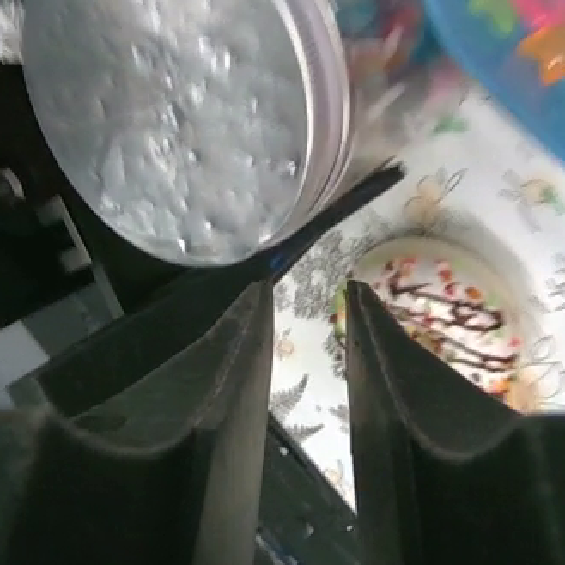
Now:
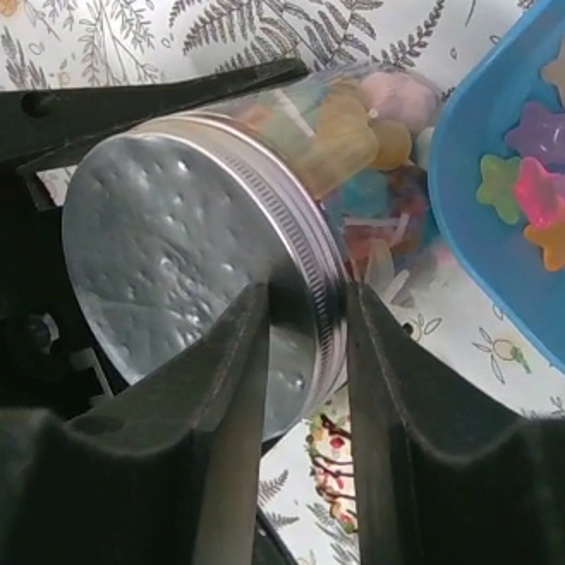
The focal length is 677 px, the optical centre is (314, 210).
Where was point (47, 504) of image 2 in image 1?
on the gripper
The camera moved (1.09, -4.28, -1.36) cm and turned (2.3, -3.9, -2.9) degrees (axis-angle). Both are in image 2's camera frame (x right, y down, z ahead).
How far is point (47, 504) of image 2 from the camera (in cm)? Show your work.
In image 1: it moves with the camera, so can't triangulate
Depth by eye ≈ 3.4 cm
